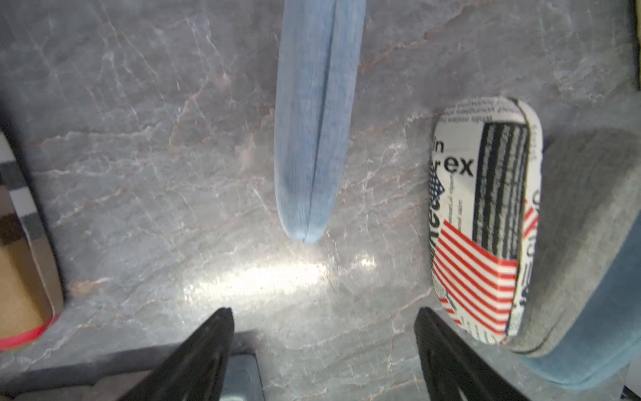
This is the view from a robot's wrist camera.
What's the left-right, up-down, front-back correction to get the jaws on the flag-printed case at x=486, y=215? Report lengths in inches. Answer in JSON. Use signs: + is right and down and forward. Answer: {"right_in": 3.9, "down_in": -0.7, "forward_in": 2.2}
I'd like the distance from the camera to the blue case at x=317, y=121. Report lengths in inches. Answer in JSON. Answer: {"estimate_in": 4.1}
L/R offset to the blue case at x=317, y=121 from the tips? Report lengths in inches. Answer in JSON. Positive means right. Answer: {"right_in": -0.1}
